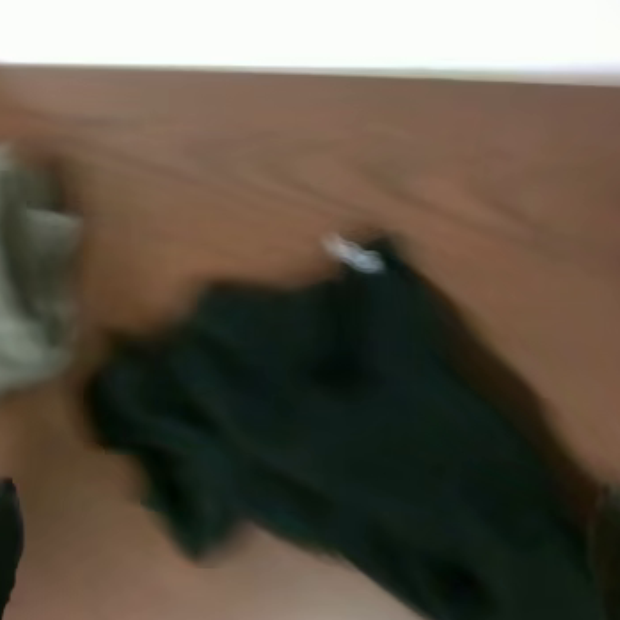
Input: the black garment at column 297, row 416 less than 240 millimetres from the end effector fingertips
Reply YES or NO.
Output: NO.
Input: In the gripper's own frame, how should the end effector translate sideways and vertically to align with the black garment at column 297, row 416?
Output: Left 8 millimetres, down 159 millimetres.
